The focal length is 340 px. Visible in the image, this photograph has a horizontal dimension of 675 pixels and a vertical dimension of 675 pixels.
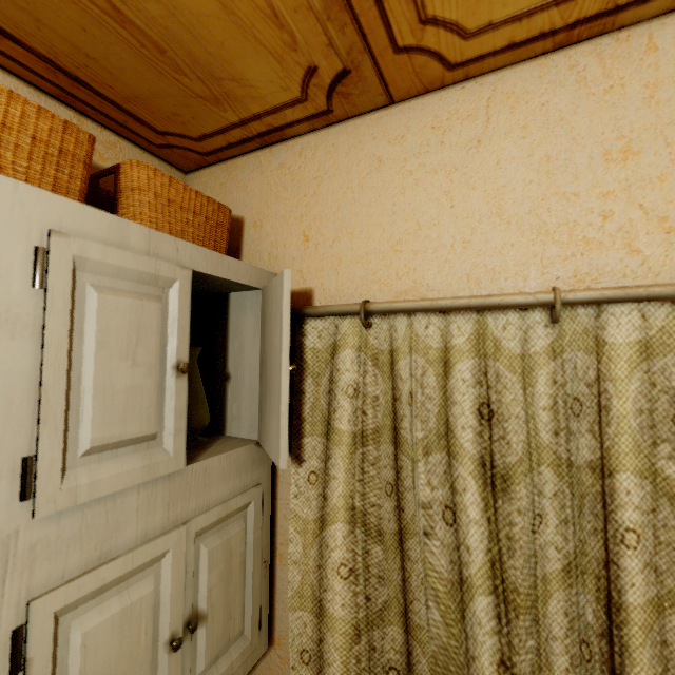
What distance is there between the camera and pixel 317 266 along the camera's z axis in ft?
3.39

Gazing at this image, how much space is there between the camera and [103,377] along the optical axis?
59 centimetres

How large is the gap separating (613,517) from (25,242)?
3.50 ft

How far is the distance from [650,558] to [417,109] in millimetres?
1108

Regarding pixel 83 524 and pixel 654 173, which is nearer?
pixel 83 524

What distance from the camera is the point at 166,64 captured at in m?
0.83

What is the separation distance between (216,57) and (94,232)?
55cm

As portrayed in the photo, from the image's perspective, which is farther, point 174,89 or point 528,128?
point 174,89

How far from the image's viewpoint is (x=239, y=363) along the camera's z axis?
103 centimetres

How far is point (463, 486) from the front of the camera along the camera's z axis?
71 centimetres

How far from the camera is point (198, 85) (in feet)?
2.92

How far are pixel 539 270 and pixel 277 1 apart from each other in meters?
0.78

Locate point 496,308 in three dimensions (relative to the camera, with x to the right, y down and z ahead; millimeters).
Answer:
(326, -60, 692)

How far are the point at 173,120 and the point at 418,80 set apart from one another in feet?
2.37

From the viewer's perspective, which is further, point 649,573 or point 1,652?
point 649,573

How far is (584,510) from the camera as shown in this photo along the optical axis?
0.65 metres

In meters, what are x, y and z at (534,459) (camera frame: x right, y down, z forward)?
(0.39, 0.24, 0.68)

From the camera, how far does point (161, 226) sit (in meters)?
0.82

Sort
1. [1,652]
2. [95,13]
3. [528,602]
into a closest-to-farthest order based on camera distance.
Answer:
[1,652] → [528,602] → [95,13]

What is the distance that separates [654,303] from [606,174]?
314mm

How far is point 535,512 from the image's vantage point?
673 mm

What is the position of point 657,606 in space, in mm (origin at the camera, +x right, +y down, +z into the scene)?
(557, 469, 587)

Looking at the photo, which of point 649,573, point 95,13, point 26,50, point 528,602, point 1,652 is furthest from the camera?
point 26,50
